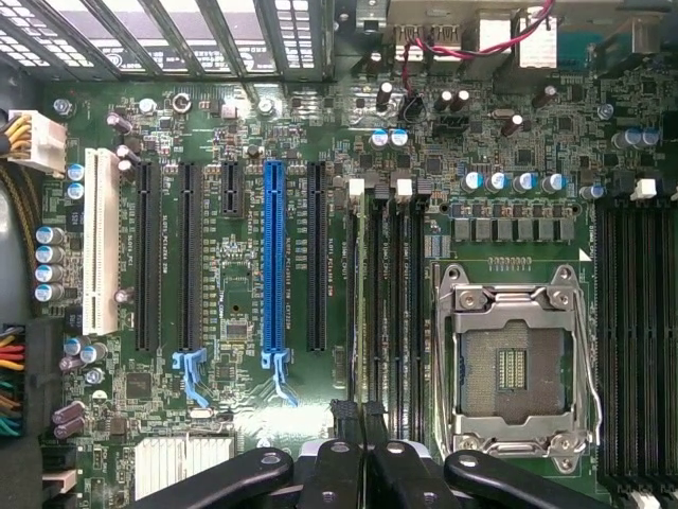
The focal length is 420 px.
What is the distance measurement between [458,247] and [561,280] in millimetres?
55

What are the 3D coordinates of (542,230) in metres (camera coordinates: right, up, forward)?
(0.100, 0.014, 0.203)

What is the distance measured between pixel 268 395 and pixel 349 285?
0.067 m

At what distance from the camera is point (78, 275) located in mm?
203

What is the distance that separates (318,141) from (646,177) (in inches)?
6.54

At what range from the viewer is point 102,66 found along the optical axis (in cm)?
19.2

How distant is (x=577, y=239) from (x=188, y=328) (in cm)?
19.8

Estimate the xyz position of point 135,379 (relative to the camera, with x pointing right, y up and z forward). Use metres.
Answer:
(-0.100, -0.059, 0.203)

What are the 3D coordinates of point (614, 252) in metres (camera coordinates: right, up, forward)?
(0.139, 0.003, 0.207)

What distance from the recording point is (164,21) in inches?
6.28

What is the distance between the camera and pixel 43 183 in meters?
0.203

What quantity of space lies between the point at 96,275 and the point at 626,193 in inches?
9.84

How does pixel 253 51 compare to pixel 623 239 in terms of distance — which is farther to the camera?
pixel 623 239

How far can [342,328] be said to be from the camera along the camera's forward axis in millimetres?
206

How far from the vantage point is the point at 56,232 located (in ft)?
0.653

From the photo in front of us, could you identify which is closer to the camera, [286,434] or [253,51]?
[253,51]

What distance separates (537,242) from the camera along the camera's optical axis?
20.9cm

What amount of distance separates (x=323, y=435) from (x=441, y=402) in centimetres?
6.0

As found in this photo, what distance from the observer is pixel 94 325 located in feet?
0.625

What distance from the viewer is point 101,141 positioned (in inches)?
8.08

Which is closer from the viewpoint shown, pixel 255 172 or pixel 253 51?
pixel 253 51
